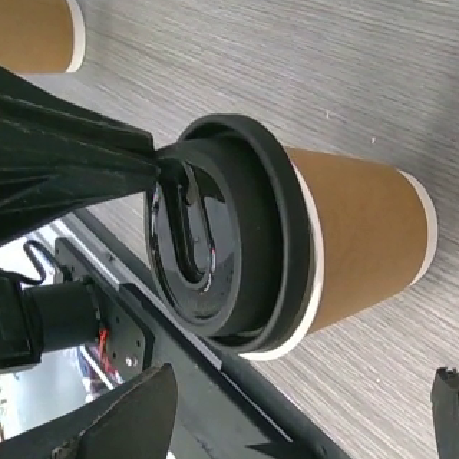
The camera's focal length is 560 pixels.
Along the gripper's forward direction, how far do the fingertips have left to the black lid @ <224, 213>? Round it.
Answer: About 6 cm, forward only.
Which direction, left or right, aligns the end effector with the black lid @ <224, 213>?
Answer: Left, that's it.
